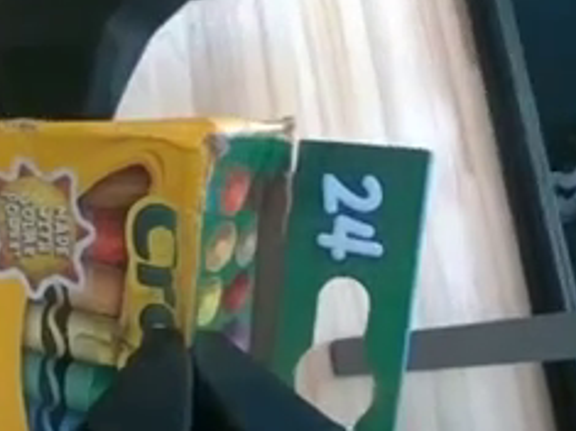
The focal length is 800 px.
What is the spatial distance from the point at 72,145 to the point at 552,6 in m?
2.603

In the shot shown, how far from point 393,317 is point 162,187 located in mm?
56

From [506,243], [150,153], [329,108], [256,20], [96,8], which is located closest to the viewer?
[150,153]

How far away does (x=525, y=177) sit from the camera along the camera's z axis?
52.1 cm

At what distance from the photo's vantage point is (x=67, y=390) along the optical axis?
0.112 metres

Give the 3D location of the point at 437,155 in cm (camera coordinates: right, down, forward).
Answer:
(7.8, -3.3, 45.9)

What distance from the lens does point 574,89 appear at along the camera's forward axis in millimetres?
2420

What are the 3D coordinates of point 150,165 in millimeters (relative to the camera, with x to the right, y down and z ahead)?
(-19, -7, 107)

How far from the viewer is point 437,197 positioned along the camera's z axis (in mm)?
447

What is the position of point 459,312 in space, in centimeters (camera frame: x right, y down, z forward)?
(8.5, 5.0, 43.3)

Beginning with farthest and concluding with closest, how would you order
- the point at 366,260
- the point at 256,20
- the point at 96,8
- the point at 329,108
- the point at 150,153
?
the point at 329,108 > the point at 256,20 > the point at 96,8 > the point at 366,260 > the point at 150,153

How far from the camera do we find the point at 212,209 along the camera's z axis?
0.111 m

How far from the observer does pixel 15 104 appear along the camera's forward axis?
0.176 m

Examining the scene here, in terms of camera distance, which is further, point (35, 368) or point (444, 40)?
point (444, 40)

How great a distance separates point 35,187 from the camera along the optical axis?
112mm

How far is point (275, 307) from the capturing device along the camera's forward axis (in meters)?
0.143

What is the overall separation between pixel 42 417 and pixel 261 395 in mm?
45

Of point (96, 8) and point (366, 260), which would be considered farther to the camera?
point (96, 8)

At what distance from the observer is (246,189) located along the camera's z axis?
0.405 feet

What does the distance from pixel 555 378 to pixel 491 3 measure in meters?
0.237

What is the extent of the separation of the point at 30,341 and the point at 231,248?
1.32 inches

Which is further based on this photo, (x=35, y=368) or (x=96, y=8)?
(x=96, y=8)

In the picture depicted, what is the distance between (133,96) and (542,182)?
1.049 feet
